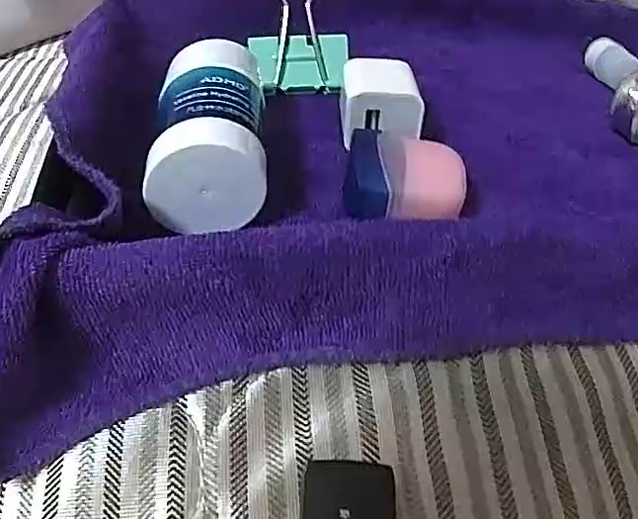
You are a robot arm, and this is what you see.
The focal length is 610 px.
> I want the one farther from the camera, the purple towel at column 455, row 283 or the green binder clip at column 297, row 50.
The green binder clip is the farther one.
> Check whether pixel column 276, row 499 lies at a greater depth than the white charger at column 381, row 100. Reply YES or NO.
NO
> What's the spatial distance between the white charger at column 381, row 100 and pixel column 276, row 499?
Roughly 0.136 meters.
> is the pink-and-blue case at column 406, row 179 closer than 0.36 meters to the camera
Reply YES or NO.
YES
